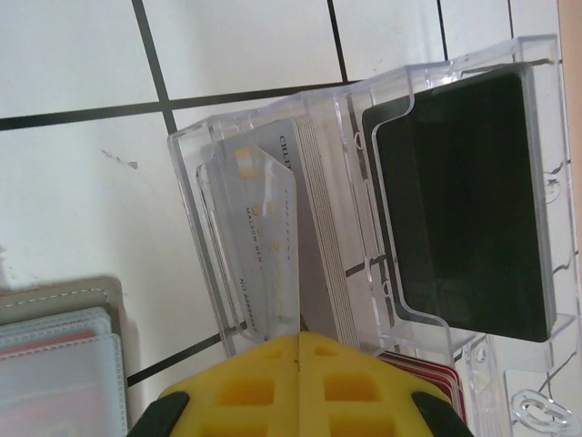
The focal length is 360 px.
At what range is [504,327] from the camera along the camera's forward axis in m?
0.121

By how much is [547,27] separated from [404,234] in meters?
0.336

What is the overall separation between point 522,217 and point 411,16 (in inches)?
6.79

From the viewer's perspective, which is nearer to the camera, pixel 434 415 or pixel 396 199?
pixel 434 415

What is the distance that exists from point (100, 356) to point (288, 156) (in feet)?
0.305

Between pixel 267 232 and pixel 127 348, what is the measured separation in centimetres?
7.0

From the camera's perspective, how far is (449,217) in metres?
0.122

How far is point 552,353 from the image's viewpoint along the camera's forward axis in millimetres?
354

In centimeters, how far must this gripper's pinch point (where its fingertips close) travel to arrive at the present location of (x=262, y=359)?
1.9

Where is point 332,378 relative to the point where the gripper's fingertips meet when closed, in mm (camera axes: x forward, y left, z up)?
(-23, -6, 4)

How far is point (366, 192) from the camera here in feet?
0.462

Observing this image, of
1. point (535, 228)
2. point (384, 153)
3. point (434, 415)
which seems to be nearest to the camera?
point (434, 415)

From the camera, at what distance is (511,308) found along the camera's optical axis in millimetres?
118

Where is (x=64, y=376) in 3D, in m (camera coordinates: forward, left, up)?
(0.116, 0.074, -0.050)

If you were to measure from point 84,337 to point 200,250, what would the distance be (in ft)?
0.170

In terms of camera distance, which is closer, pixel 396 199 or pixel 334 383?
pixel 334 383

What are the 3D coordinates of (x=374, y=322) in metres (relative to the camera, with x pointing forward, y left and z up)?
(0.147, -0.034, -0.041)

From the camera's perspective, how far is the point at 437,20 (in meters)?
0.239

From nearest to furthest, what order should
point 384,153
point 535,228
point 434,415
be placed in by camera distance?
point 434,415
point 535,228
point 384,153

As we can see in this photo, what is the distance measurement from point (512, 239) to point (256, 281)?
3.61 inches

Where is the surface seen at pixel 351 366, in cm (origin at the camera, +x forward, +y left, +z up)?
(7.2, -1.2, -2.9)

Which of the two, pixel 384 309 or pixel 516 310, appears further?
pixel 384 309

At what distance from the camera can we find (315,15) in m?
0.182

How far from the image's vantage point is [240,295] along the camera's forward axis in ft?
0.519

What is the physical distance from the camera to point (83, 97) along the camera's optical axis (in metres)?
0.126

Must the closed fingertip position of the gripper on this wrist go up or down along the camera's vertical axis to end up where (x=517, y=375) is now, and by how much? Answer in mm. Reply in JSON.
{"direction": "down", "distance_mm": 101}

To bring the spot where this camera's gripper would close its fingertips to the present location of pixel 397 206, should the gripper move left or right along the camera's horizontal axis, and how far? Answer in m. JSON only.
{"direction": "right", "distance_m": 0.038}
